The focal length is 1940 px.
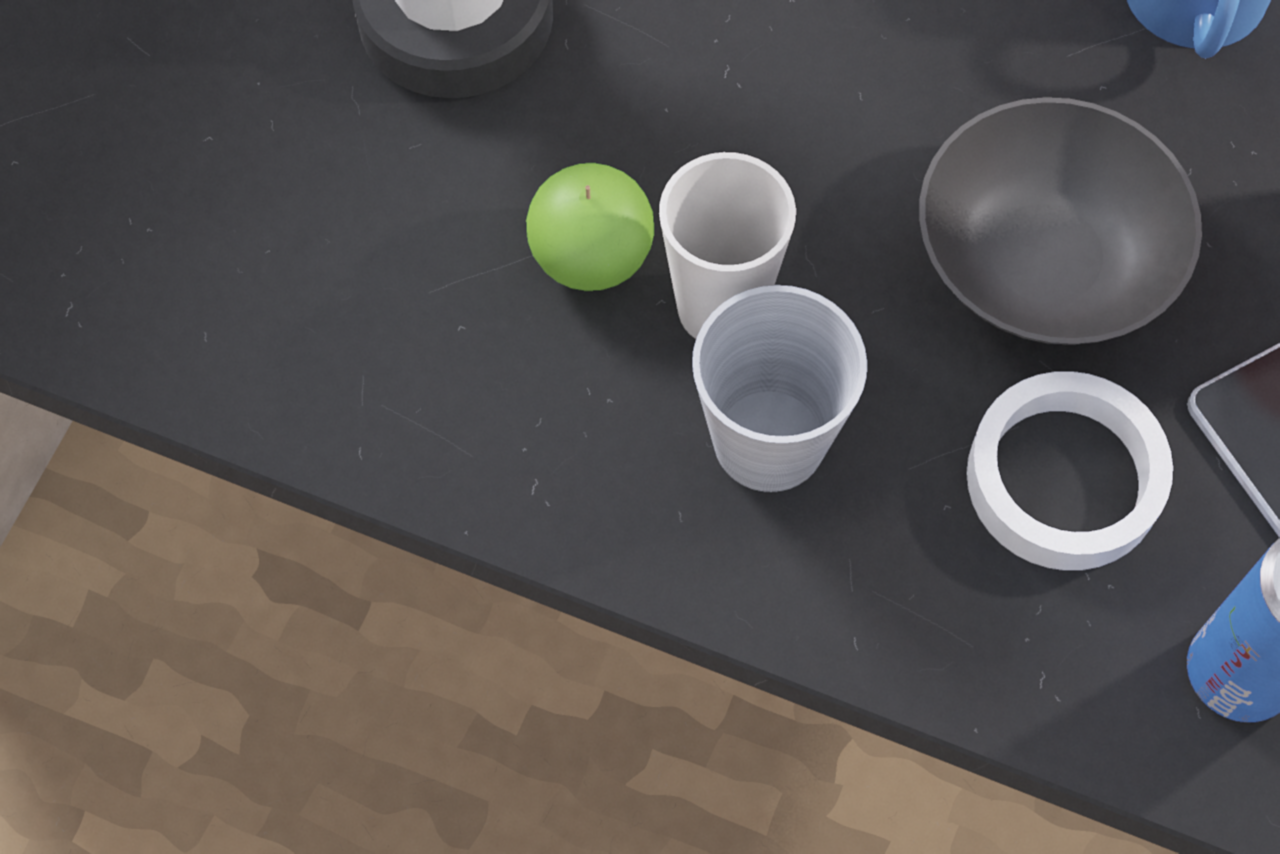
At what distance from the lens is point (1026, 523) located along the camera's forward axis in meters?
0.95

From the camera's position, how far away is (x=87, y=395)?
3.312 ft

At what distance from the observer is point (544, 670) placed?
174.1 centimetres

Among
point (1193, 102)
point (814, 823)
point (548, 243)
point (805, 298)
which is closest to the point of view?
point (805, 298)

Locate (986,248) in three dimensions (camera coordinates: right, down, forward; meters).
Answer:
(0.185, -0.095, 1.034)

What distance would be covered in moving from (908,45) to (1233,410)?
275 mm

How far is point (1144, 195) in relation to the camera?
1027 mm

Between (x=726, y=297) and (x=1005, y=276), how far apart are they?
17.0 cm

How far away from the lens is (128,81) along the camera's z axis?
1086 mm

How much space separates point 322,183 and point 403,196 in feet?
0.15

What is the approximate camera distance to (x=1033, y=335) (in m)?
0.97

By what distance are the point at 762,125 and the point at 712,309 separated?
151mm

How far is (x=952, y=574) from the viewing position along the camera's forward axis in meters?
0.97

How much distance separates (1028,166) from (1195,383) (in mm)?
147

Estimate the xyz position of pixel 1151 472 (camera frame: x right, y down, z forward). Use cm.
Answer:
(25.3, 2.3, 96.1)

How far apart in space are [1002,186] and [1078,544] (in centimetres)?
21.2

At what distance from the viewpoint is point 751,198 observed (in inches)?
38.10

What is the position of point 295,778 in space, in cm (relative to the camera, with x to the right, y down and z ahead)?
(-30.2, 30.8, 170.4)

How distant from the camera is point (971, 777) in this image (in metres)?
1.70

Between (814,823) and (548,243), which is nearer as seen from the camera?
(548,243)

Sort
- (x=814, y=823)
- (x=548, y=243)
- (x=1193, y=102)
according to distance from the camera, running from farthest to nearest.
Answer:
(x=814, y=823) → (x=1193, y=102) → (x=548, y=243)

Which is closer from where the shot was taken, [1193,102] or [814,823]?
[1193,102]

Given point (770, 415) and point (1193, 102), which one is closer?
point (770, 415)
